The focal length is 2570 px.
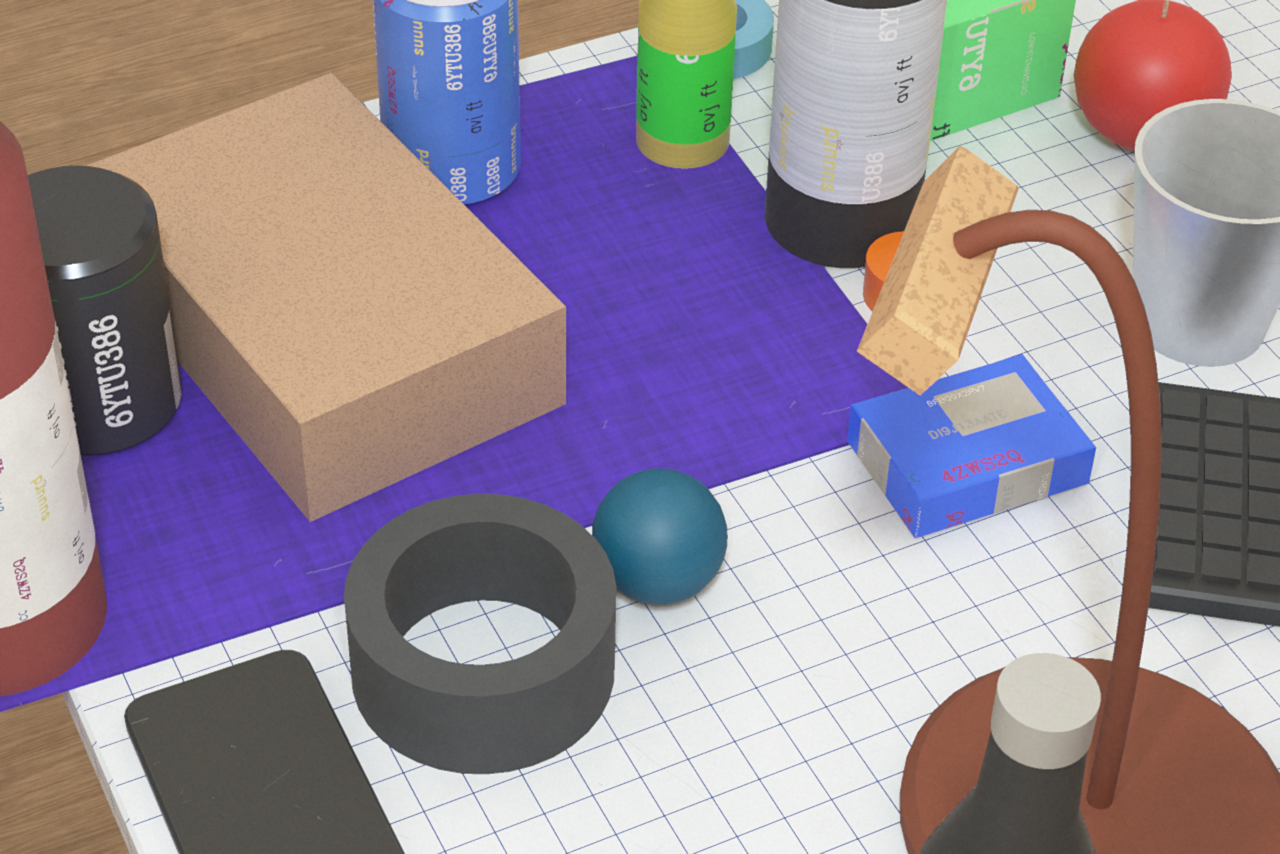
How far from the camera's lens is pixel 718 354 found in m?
1.19

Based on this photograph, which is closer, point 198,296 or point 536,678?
point 536,678

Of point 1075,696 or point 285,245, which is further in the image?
point 285,245

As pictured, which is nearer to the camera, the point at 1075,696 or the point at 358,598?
the point at 1075,696

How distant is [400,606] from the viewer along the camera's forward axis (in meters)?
1.05

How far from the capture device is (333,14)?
8.599 feet

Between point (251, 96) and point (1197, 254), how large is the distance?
5.052ft

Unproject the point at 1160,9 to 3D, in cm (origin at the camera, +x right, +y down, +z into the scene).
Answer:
(25.7, -20.6, 127.1)

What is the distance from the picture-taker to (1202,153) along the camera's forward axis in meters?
1.19

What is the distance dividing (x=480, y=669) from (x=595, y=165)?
0.37 metres

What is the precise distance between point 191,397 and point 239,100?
140.2 cm

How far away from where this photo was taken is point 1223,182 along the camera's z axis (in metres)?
1.20

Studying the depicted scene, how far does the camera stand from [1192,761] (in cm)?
100.2

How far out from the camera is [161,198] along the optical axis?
3.826ft

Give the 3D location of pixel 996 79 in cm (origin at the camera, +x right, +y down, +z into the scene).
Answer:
(18.1, -17.6, 130.2)

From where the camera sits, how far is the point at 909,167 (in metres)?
1.20

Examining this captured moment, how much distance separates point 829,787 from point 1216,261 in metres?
0.31
